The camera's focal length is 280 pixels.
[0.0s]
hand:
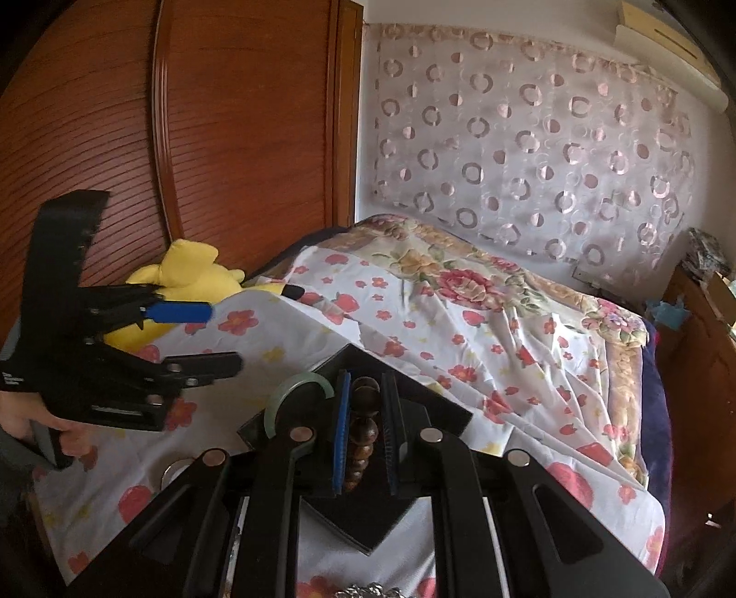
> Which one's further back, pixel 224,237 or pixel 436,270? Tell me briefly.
Pixel 436,270 is more distant.
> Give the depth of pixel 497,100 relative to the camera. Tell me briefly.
I'd estimate 1.232 metres.
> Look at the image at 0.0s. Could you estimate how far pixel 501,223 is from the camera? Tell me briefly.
Estimated at 1.663 metres.
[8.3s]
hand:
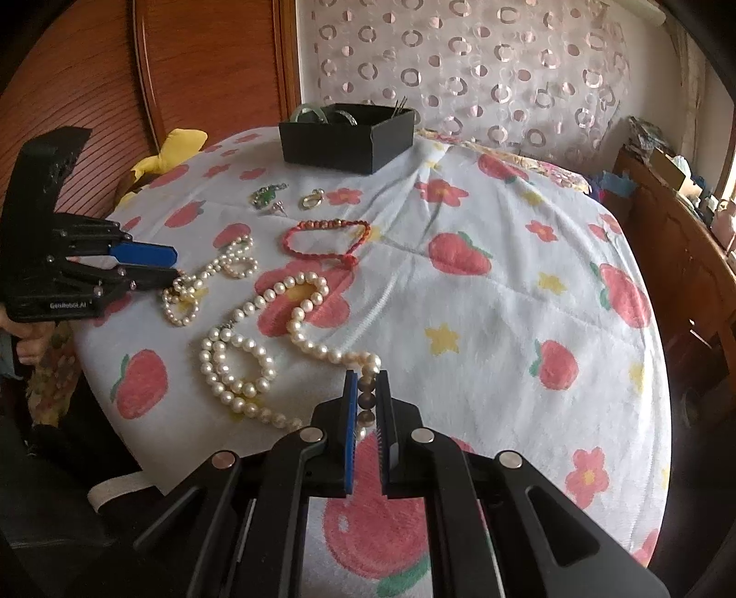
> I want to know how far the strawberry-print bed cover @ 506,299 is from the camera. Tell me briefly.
It's roughly 0.171 metres from the lens.
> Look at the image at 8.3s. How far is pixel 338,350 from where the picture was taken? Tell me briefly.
Depth: 0.149 metres.
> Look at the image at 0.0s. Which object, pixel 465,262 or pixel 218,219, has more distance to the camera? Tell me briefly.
The more distant is pixel 465,262.
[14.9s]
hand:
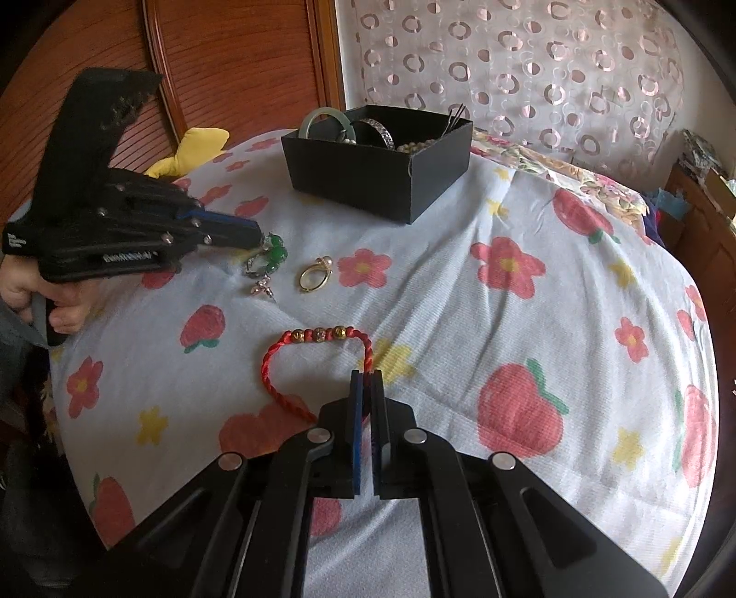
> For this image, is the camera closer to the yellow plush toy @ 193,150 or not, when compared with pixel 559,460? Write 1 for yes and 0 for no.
0
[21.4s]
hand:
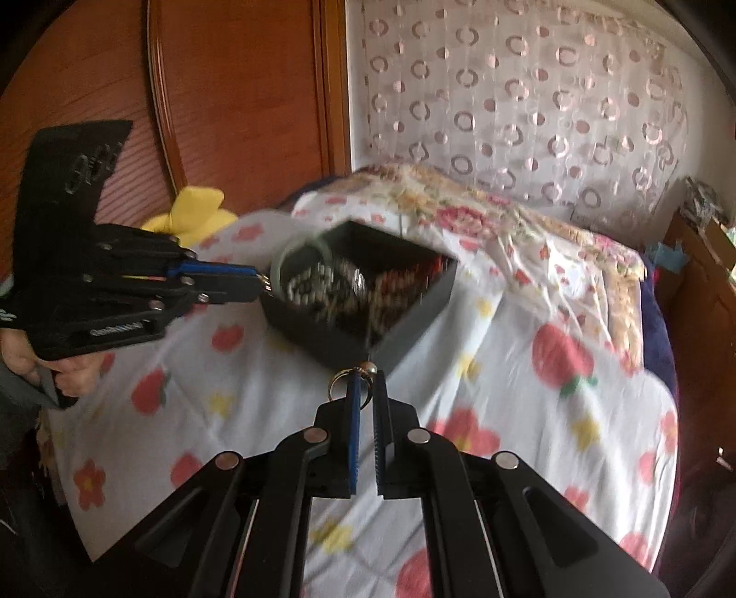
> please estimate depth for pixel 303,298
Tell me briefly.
It's about 0.261 metres away.
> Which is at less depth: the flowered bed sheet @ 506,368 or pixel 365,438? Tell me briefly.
It's pixel 365,438.
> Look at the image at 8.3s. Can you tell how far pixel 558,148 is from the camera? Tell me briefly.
1.412 metres.
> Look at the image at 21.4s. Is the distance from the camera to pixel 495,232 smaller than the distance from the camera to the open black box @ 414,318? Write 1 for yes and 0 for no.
0
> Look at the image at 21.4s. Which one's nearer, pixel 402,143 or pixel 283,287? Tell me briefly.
It looks like pixel 283,287 is nearer.
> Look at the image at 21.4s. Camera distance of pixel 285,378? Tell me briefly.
0.220 metres.
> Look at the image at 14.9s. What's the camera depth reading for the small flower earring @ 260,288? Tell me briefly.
It's 0.169 metres away.
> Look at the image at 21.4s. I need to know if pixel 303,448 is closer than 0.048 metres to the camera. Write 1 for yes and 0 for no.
0
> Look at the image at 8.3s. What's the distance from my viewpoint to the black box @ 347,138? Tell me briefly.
Depth: 0.254 metres.
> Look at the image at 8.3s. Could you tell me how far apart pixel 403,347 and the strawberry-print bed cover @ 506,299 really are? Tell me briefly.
Close to 0.080 metres.
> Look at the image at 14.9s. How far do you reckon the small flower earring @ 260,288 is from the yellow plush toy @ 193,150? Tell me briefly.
I'd say 0.601 metres.
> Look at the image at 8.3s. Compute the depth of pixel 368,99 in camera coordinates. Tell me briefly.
1.701 metres, roughly.
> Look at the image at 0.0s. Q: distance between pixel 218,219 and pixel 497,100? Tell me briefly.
Around 1.667 metres, point to point.
